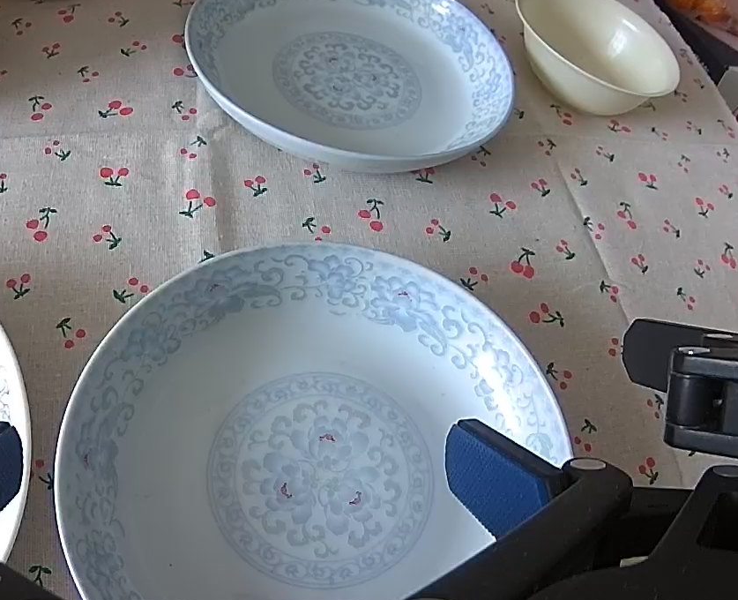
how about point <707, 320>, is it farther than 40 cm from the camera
no
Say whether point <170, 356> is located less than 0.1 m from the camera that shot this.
no
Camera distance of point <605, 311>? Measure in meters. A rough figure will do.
0.30
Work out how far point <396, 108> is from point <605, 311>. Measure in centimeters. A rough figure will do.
15
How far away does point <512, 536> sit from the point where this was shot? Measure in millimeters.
82
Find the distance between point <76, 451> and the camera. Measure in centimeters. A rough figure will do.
19
